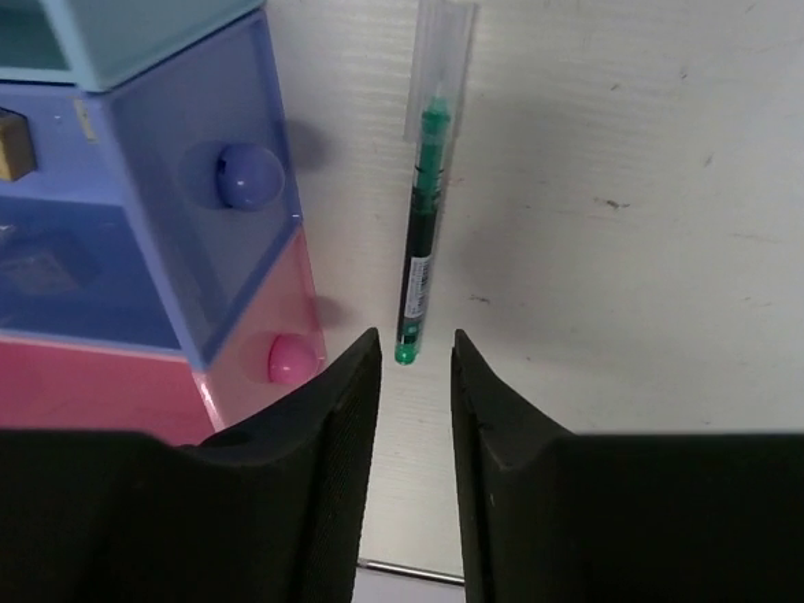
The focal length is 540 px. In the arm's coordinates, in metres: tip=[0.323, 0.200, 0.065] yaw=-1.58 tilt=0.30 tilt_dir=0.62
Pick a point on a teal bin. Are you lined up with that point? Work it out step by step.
Teal bin: pixel (96, 14)
Going straight down, the gripper lands at: (449, 235)
Offset right in the picture ≈ -0.052 m
Offset up in the picture ≈ 0.084 m
Picture right, in the arm's axes = (cos(yaw), sin(yaw)) = (cos(-1.58), sin(-1.58)) = (-0.009, -1.000)
Picture up, in the arm's axes = (-sin(yaw), cos(yaw)) = (1.000, -0.009)
Move = offset right × picture right + offset up × picture up = -0.052 × (-0.009, -1.000) + 0.084 × (1.000, -0.009) = (0.084, 0.051) m
New position = tip + move = (0.323, 0.200) + (0.084, 0.051) = (0.407, 0.251) m
Distance to move = √(0.084² + 0.051²) = 0.098 m
Lined up (within 0.02 m)? 0.098 ≥ 0.02, so no
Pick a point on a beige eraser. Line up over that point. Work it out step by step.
Beige eraser: pixel (17, 150)
Going straight down, the gripper lands at: (449, 235)
Offset right in the picture ≈ -0.152 m
Offset up in the picture ≈ 0.027 m
Picture right, in the arm's axes = (cos(yaw), sin(yaw)) = (cos(-1.58), sin(-1.58)) = (-0.009, -1.000)
Picture up, in the arm's axes = (-sin(yaw), cos(yaw)) = (1.000, -0.009)
Move = offset right × picture right + offset up × picture up = -0.152 × (-0.009, -1.000) + 0.027 × (1.000, -0.009) = (0.028, 0.152) m
New position = tip + move = (0.323, 0.200) + (0.028, 0.152) = (0.351, 0.352) m
Distance to move = √(0.028² + 0.152²) = 0.155 m
Lined up already (within 0.02 m)? 0.155 ≥ 0.02, so no
